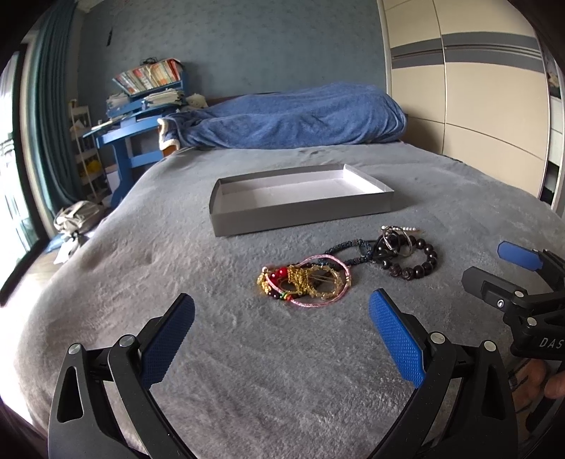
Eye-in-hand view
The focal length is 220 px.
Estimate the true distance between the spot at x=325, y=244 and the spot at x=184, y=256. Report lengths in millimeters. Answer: 185 mm
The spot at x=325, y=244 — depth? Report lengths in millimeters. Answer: 272 mm
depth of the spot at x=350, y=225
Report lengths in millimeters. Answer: 308 mm
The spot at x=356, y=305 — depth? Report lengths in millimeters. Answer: 182 mm
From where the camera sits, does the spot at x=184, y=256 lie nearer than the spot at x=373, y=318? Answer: no
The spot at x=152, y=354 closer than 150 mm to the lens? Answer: yes
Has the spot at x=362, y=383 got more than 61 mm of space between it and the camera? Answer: yes
